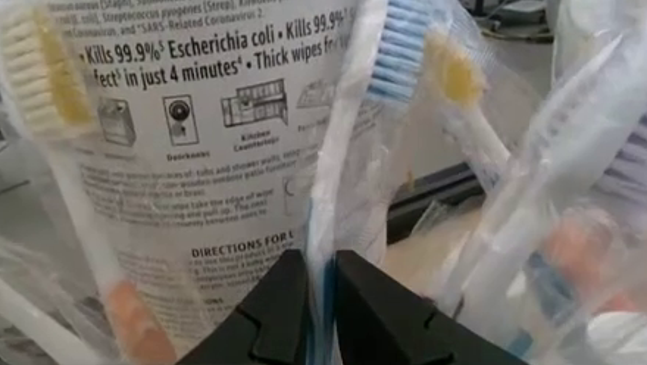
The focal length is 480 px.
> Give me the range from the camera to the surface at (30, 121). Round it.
9 cm.
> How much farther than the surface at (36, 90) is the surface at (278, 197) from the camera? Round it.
2 cm.
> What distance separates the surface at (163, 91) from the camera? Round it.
10 cm.
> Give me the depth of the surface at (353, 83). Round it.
11 cm.
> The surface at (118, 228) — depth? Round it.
11 cm.
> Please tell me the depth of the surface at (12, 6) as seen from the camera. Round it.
9 cm.
